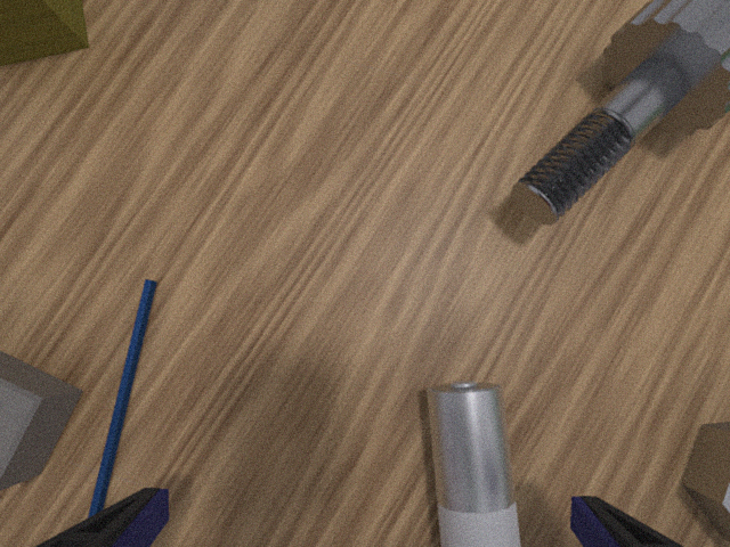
Pixel x=649, y=80 — depth in m? Answer: It's roughly 0.128 m from the lens.
Estimate the distance that separates the battery at x=472, y=465 and the bolt at x=662, y=78. In m, please. Answer: About 0.115 m, straight-line.
Depth estimate for the bolt at x=662, y=78, please. In m, please. Answer: It's 0.128 m away.
Is the distance from the camera to pixel x=414, y=442 smaller than the distance from the camera to the battery at x=472, y=465? Write 1 for yes and 0 for no. Answer: 0
